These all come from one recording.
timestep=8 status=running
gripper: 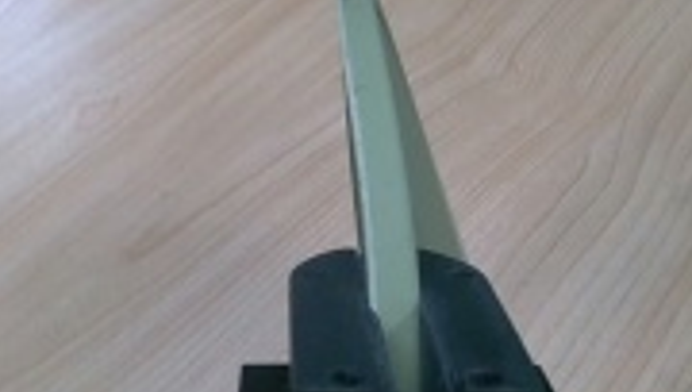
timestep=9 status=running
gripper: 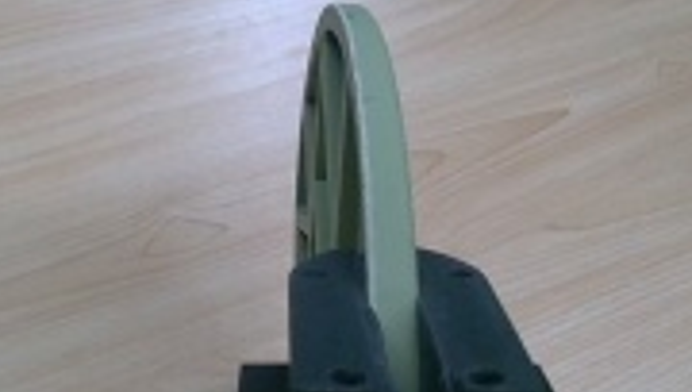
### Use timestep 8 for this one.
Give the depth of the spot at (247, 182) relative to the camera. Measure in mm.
Around 296 millimeters.

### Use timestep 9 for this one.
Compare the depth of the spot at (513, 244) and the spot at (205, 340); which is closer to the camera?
The spot at (205, 340).

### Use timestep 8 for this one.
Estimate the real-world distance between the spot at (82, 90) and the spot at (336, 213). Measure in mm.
Around 110 millimeters.

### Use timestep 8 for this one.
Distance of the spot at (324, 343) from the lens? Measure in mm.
Around 85 millimeters.

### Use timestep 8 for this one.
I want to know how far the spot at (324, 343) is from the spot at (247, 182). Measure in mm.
Around 214 millimeters.

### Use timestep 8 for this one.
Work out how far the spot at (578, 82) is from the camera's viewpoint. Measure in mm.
Around 347 millimeters.

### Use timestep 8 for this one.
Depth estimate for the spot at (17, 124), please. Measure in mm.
Around 301 millimeters.

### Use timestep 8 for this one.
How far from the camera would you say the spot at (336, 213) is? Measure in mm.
Around 291 millimeters.

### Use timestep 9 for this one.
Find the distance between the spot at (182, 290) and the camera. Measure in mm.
Around 275 millimeters.

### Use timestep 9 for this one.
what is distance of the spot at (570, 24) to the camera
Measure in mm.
Around 428 millimeters.

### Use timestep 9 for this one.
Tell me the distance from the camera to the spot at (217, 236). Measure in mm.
Around 293 millimeters.

